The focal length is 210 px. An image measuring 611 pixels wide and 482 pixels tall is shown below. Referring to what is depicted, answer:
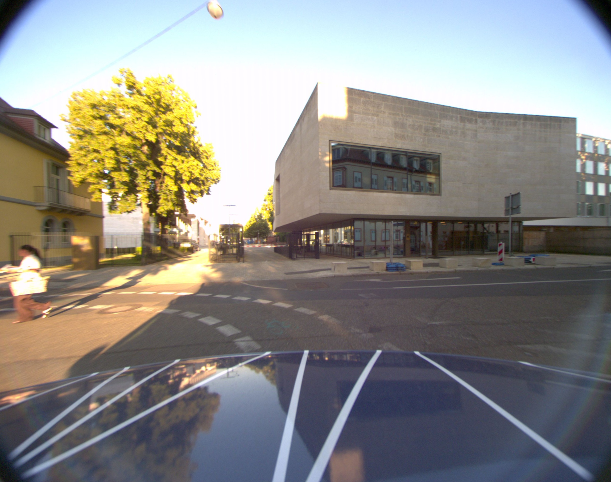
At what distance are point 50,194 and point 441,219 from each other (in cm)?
2701

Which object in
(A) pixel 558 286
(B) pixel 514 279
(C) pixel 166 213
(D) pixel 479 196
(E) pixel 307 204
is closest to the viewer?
(A) pixel 558 286

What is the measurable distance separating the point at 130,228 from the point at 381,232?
2072 inches

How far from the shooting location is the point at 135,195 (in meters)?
16.2

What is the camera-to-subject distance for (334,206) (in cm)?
1234

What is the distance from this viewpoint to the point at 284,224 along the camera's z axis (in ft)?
67.4

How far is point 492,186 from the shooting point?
15.3 m

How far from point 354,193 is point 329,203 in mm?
1676

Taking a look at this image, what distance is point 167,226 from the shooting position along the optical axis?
2128 centimetres

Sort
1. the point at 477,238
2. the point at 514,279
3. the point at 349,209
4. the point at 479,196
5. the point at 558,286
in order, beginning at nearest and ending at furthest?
the point at 558,286 → the point at 514,279 → the point at 349,209 → the point at 479,196 → the point at 477,238

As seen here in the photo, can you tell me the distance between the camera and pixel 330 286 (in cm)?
825

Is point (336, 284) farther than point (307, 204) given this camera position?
No

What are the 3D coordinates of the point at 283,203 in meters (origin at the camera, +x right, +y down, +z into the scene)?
(-2.29, -3.90, 20.96)

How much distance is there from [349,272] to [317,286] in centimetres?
339

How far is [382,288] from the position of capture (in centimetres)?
797

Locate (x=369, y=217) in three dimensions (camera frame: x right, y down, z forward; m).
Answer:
(3.91, -1.61, 13.45)

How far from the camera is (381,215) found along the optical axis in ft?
43.4

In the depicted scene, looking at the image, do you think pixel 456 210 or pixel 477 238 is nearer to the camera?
pixel 456 210

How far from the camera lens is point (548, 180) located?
1598cm

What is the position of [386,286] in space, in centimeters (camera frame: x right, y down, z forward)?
(306, 167, 825)

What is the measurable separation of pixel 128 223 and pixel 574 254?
69265 millimetres

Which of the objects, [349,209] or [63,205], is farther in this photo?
[63,205]

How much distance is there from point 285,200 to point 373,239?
712 inches
